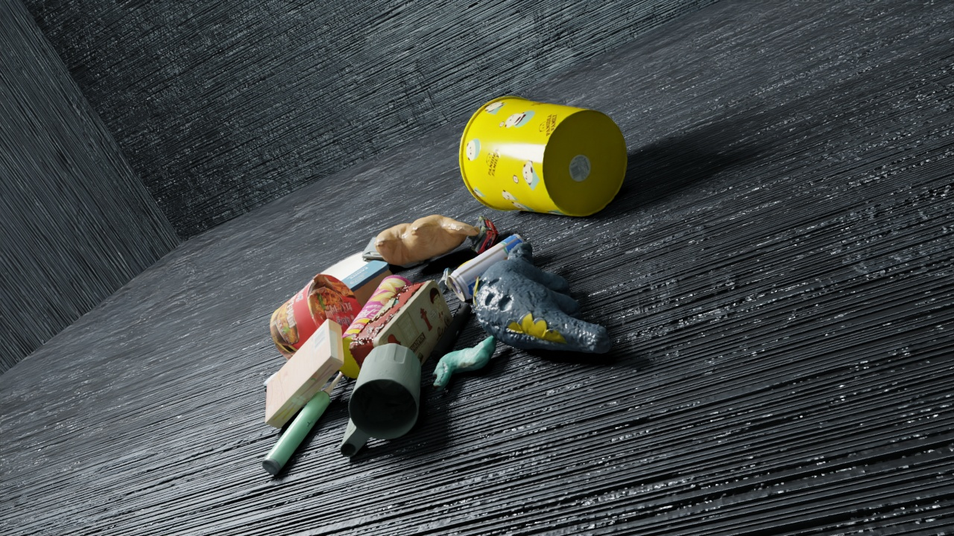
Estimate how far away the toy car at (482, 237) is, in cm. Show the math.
Edge pixels: (490, 220), (476, 253)
True size ≈ 6.7 cm
Size in pixels = √((490 - 476)² + (253 - 220)²) = 36 px
Focal length ≈ 680 px
Distance = focal length × true size / size in pixels = 680 × 6.7 / 36 = 126.6 cm
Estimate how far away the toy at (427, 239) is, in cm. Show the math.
Edge pixels: (378, 252), (473, 225)
True size ≈ 18.6 cm
Size in pixels = √((473 - 378)² + (252 - 225)²) = 99 px
Distance = focal length × true size / size in pixels = 680 × 18.6 / 99 = 127.8 cm
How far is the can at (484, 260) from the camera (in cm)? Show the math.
Edge pixels: (517, 234), (457, 298)
True size ≈ 14.3 cm
Size in pixels = √((517 - 457)² + (298 - 234)²) = 88 px
Distance = focal length × true size / size in pixels = 680 × 14.3 / 88 = 110.5 cm
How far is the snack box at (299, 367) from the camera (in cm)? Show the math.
Edge pixels: (342, 333), (265, 414)
True size ≈ 16.3 cm
Size in pixels = √((342 - 265)² + (414 - 333)²) = 112 px
Distance = focal length × true size / size in pixels = 680 × 16.3 / 112 = 99.0 cm
